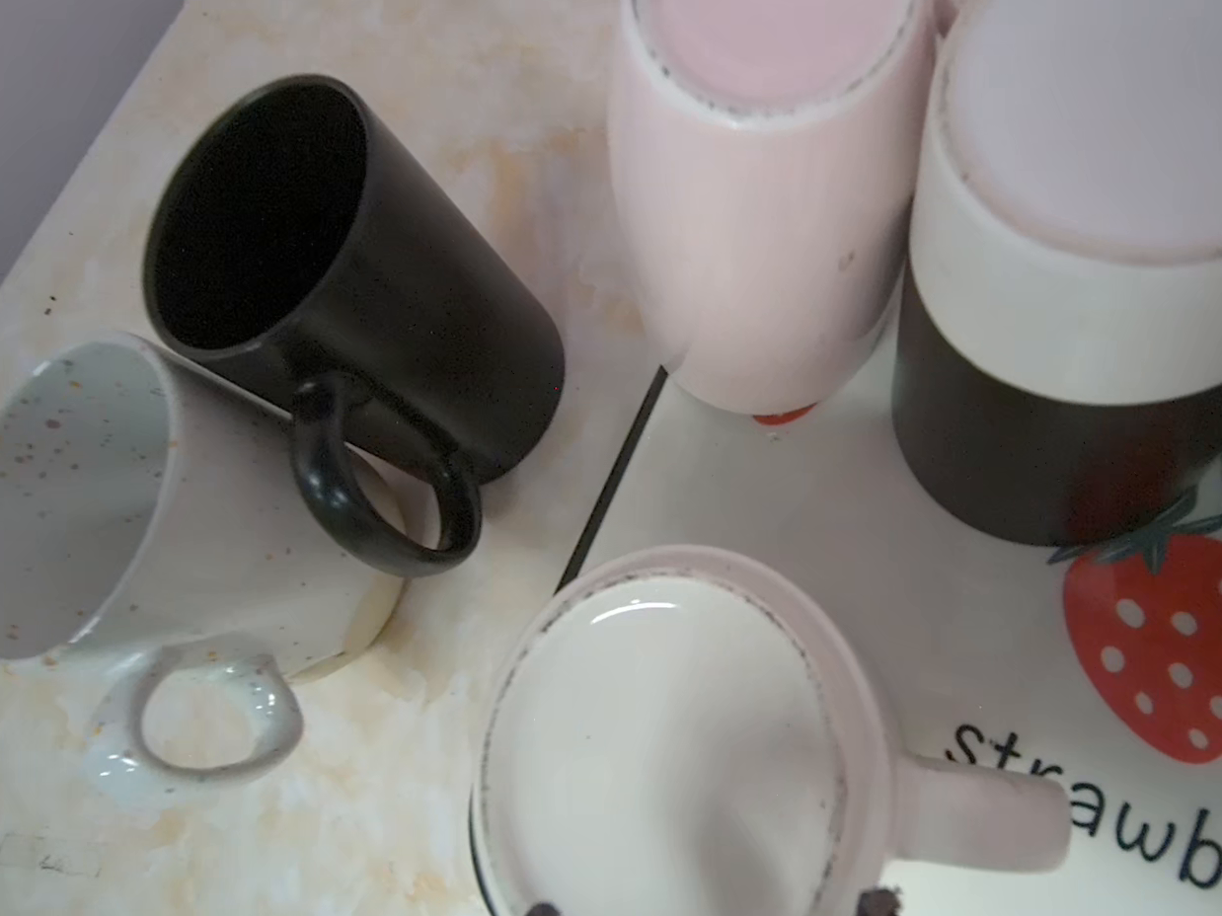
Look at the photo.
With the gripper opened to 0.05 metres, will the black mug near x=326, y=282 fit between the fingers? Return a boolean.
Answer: False
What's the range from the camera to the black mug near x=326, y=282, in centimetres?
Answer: Around 16 centimetres
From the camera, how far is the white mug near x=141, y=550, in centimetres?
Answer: Around 16 centimetres
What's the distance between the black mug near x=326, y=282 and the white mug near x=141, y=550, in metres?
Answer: Around 0.08 metres
